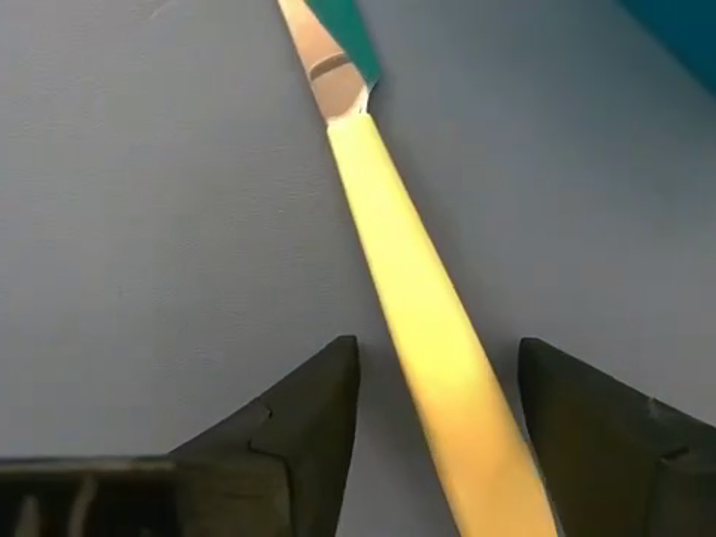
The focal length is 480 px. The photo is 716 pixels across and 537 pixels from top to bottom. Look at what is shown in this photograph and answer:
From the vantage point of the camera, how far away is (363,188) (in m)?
0.098

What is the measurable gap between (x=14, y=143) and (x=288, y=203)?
0.195ft

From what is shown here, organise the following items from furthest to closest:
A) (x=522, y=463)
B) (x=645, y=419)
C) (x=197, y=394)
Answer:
1. (x=197, y=394)
2. (x=522, y=463)
3. (x=645, y=419)

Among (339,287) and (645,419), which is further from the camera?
(339,287)

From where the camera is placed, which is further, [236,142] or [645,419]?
[236,142]

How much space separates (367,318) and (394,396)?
0.058ft

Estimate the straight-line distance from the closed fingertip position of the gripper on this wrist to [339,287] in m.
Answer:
0.028

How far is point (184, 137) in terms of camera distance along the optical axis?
0.105m

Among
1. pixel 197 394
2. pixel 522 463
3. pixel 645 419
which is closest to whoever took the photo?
pixel 645 419

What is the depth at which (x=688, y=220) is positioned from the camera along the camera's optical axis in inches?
3.86

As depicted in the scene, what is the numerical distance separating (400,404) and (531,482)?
3.1 cm

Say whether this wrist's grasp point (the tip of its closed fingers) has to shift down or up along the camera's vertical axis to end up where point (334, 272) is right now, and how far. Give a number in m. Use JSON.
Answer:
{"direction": "up", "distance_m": 0.019}

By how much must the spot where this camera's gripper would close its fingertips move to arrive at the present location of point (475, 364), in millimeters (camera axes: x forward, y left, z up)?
(-19, -3, 2)

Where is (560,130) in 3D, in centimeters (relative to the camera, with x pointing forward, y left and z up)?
(10.0, -4.3, 2.9)

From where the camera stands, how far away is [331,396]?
0.255 ft

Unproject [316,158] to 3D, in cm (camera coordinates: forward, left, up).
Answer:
(10.3, 0.8, 2.3)

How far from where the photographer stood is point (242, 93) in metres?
0.104

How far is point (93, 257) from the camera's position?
10.7 cm

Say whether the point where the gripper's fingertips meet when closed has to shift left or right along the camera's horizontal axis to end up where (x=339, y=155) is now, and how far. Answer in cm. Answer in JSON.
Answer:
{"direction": "left", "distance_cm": 2.2}

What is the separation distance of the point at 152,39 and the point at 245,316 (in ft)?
0.202

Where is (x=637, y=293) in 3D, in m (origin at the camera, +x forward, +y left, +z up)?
(0.099, -0.060, -0.005)

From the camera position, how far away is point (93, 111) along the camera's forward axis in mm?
106

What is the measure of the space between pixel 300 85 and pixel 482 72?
0.127 feet

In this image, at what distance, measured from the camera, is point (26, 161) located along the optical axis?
107mm

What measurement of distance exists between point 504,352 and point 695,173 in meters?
0.056

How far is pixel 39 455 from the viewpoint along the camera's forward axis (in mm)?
108
